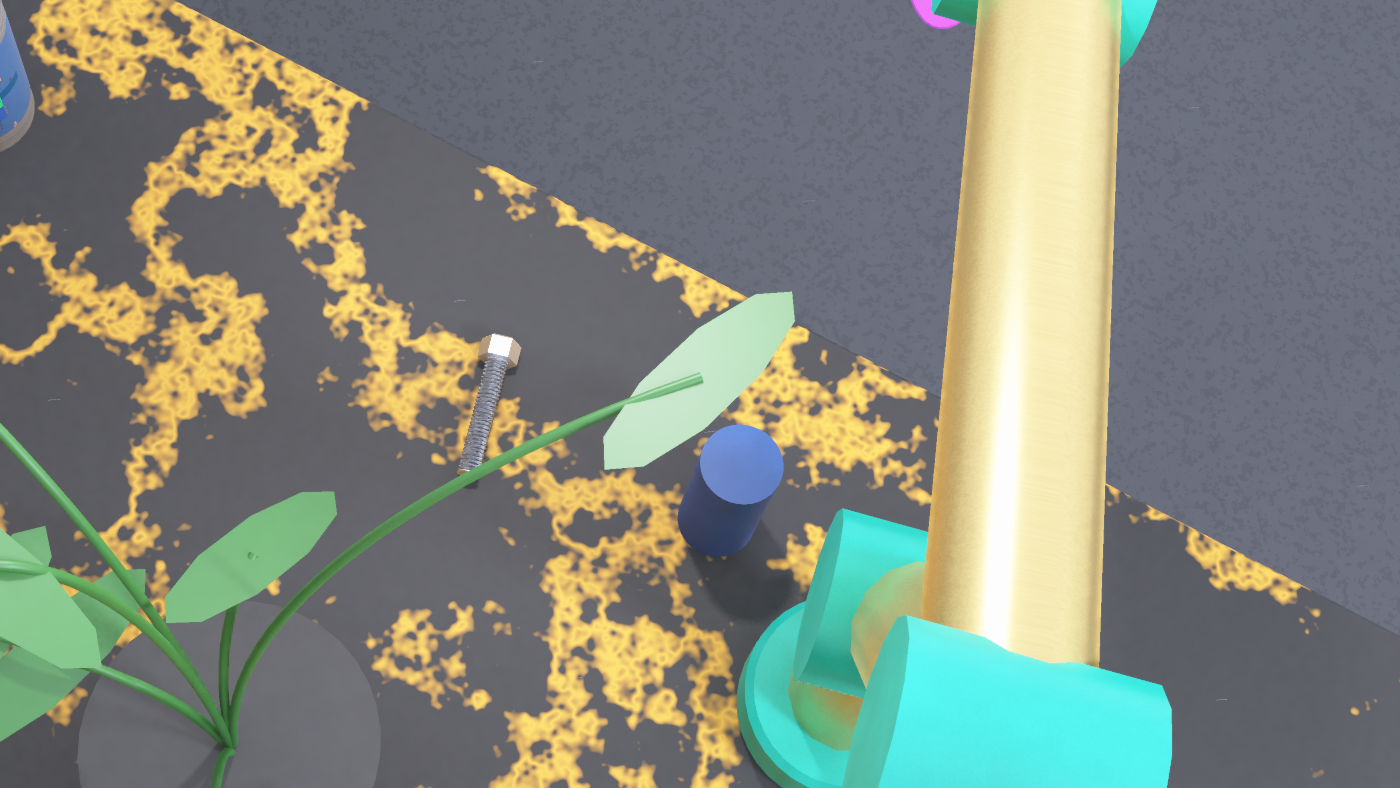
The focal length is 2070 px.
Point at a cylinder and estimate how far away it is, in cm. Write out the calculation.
Location: (729, 490)
Edge pixels: (693, 472), (765, 508)
Span in pixels = √((765 − 693)² + (508 − 472)²) = 80 px
Real span ≈ 4.0 cm
Depth = focal length × real span ÷ span in pixels = 2070 × 4.0 ÷ 80 = 103.5 cm
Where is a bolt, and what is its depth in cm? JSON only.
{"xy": [483, 414], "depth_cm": 108.7}
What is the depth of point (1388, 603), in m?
2.025
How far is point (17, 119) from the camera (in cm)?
110.7
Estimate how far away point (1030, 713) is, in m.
0.629
